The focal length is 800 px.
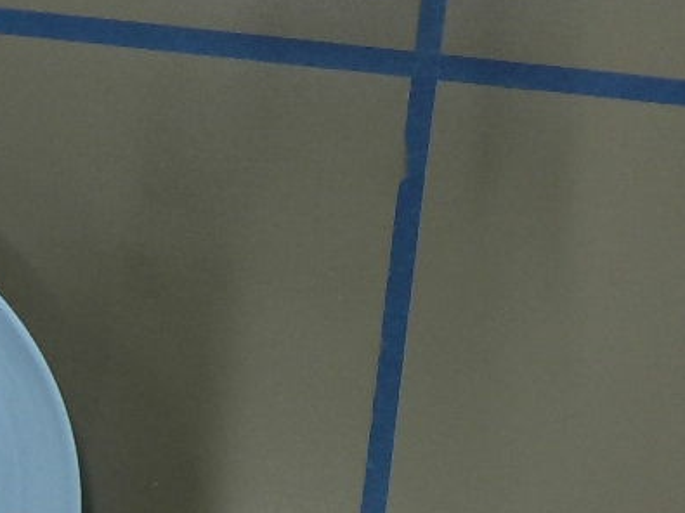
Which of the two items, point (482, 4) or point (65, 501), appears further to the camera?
point (482, 4)

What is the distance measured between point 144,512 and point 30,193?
5.29 inches

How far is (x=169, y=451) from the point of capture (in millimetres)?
311

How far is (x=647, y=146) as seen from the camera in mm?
326

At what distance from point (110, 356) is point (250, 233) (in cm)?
7.4

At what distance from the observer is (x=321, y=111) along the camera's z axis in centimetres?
31.8

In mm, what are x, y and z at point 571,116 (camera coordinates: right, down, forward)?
(89, -54, 324)

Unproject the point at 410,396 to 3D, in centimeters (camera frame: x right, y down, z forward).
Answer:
(2.7, 5.5, 31.7)

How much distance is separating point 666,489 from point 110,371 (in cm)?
22.6

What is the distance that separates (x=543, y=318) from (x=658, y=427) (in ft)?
0.207

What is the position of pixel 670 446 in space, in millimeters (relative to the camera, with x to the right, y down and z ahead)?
(130, 76, 324)

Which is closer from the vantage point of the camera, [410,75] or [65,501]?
[65,501]

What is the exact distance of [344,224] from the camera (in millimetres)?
317

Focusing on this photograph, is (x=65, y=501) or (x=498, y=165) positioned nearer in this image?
(x=65, y=501)

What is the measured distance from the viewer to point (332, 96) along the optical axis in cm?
31.8

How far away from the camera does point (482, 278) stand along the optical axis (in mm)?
321

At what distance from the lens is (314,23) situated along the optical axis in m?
0.319

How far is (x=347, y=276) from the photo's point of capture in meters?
0.317

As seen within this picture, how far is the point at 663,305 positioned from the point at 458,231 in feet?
0.282

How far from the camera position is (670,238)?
0.326m

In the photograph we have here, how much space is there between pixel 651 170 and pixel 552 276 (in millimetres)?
56
